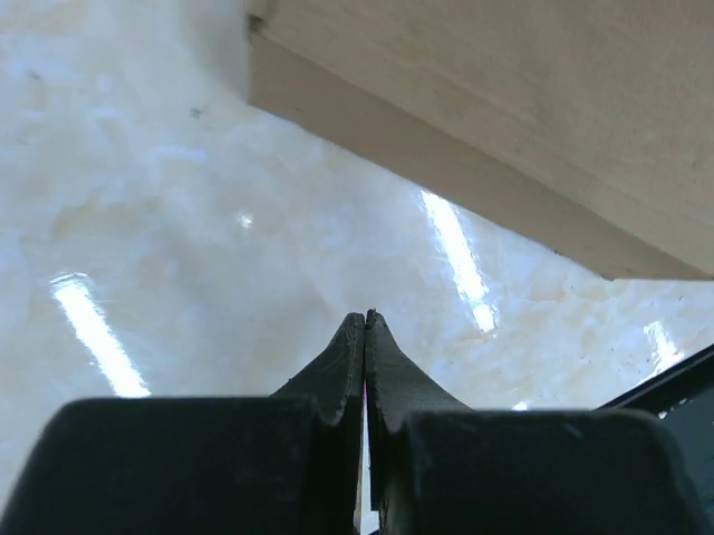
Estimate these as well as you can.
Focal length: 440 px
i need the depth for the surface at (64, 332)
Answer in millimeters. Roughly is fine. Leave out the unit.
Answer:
164
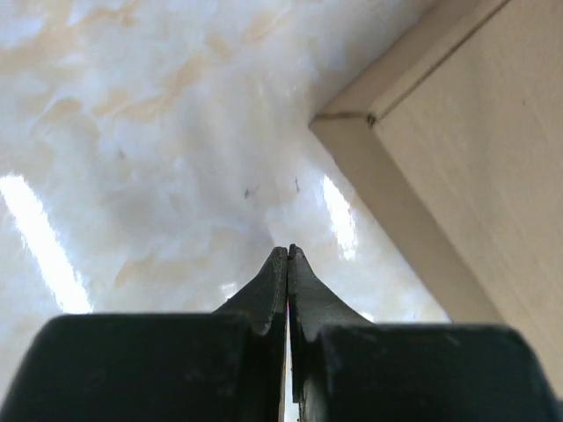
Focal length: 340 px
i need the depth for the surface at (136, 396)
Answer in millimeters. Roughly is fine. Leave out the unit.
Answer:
30
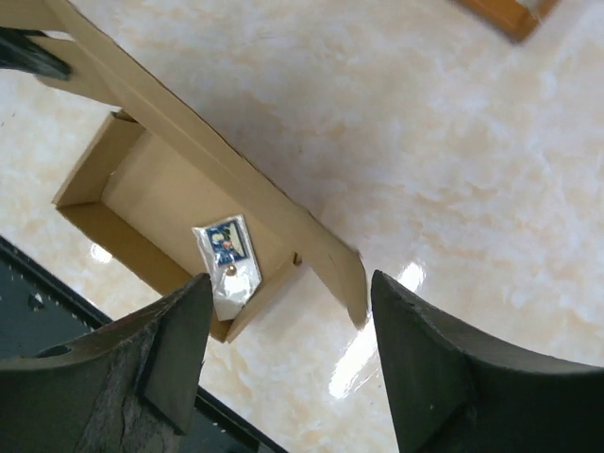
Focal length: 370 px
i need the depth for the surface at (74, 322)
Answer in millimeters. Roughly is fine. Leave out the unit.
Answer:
372
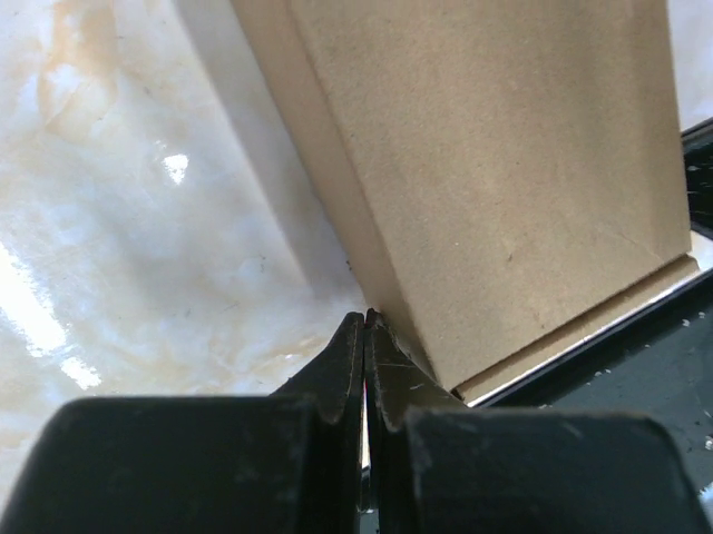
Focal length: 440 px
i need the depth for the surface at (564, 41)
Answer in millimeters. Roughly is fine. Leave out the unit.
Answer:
101
